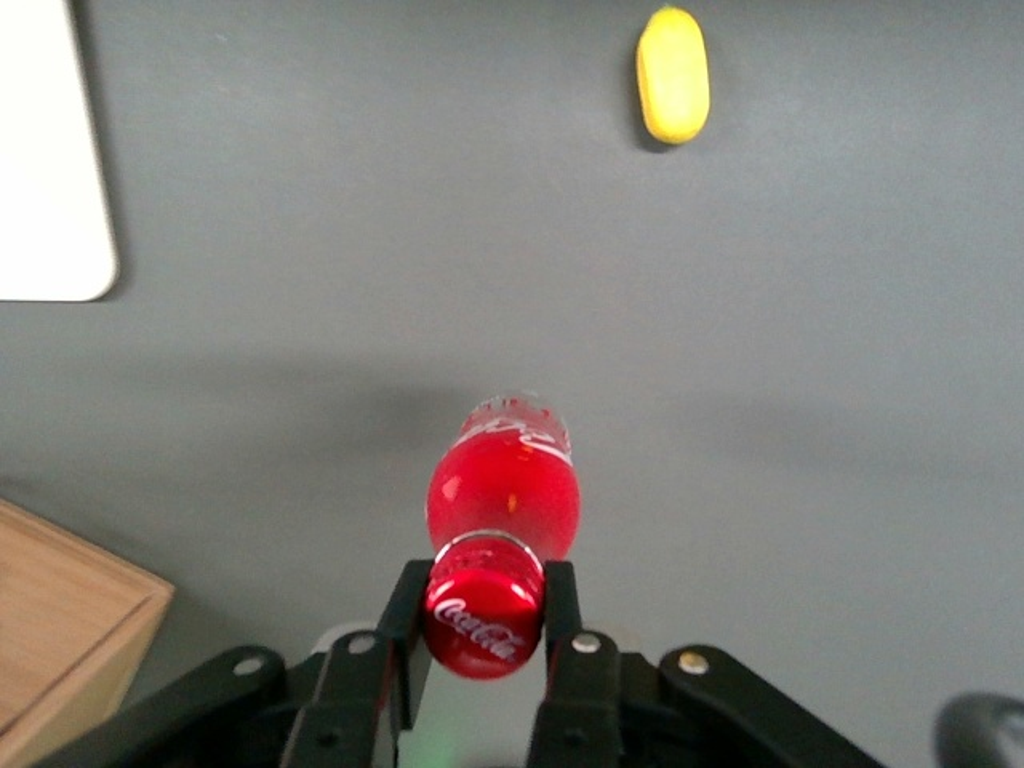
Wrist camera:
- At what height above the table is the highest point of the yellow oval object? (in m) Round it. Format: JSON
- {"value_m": 0.05}
